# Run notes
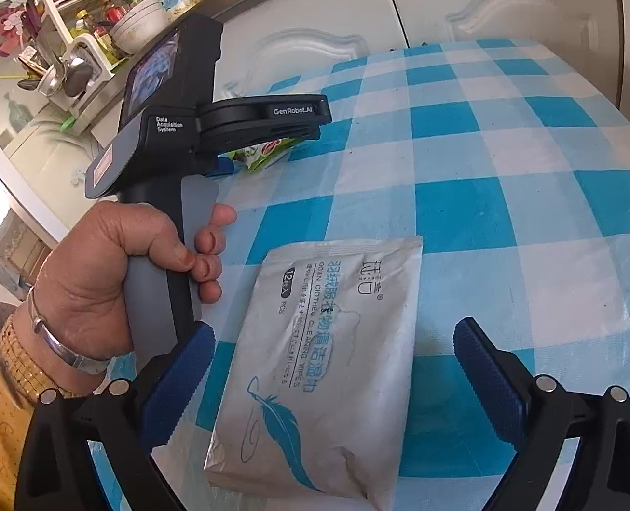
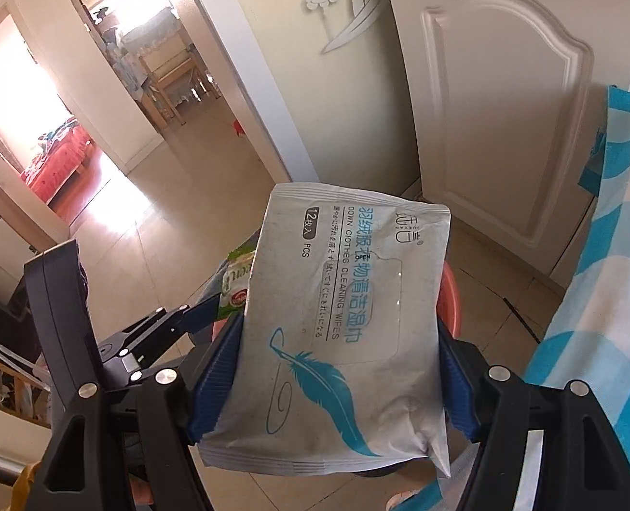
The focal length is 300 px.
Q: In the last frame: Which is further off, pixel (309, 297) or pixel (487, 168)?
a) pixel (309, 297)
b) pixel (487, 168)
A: b
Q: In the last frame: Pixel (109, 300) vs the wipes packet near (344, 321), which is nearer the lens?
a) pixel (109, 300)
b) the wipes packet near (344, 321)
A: b
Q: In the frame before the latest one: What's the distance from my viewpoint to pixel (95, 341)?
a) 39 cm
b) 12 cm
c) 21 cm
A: b
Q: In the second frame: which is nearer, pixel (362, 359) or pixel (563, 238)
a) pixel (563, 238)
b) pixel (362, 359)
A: b
